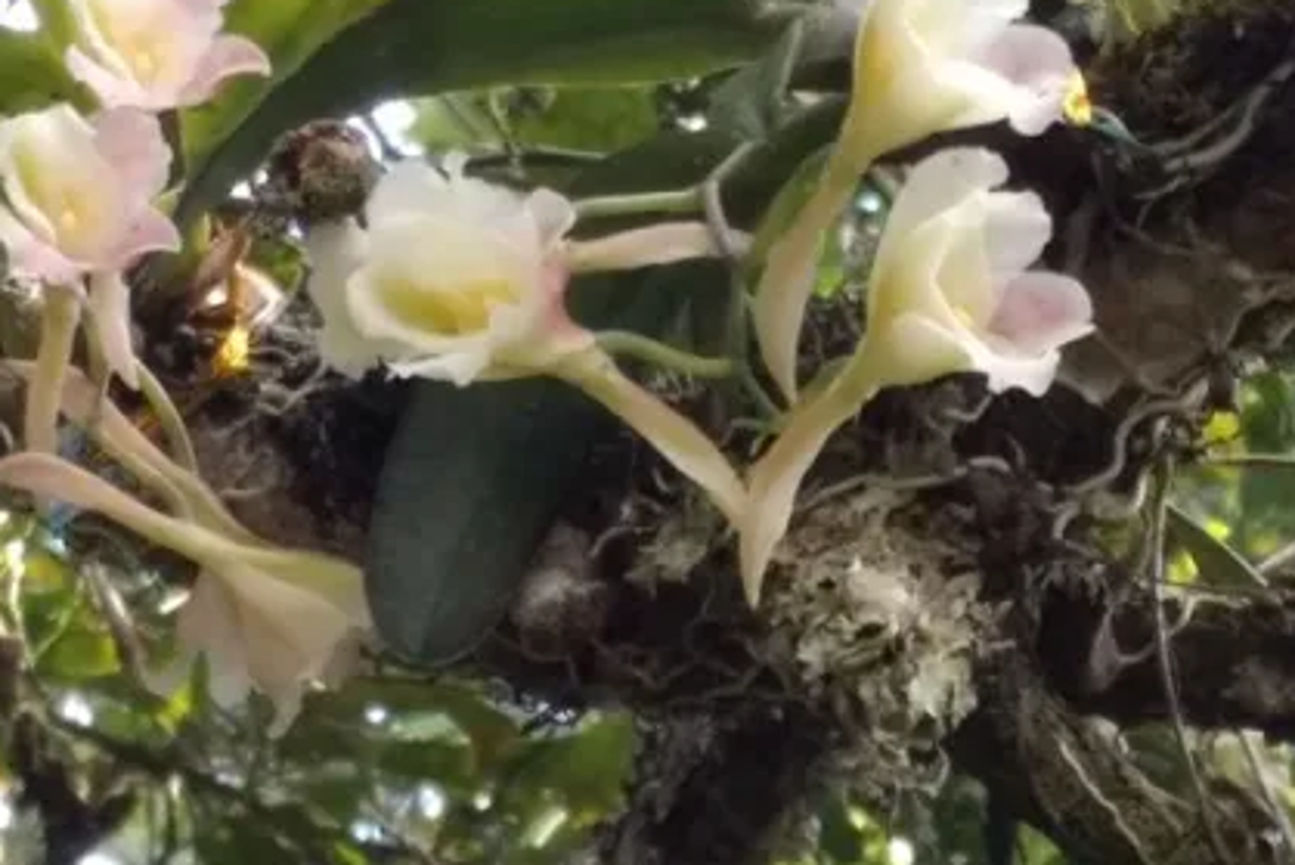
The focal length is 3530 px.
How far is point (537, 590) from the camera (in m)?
0.74
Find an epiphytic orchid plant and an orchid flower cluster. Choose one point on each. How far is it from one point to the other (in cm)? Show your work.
Epiphytic orchid plant: pixel (435, 234), depth ~ 66.4 cm
Orchid flower cluster: pixel (921, 286), depth ~ 65.6 cm
Difference across the image ~ 9.2 cm
Depth difference = 66.4 - 65.6 = 0.8 cm
Straight-line distance = sqrt(difference across the image**2 + depth difference**2) = sqrt(9.2**2 + 0.8**2) = 9.2 cm
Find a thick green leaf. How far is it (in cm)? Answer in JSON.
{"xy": [509, 35], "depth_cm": 72.0}
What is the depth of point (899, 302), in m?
0.66
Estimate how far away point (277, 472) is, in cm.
77.8
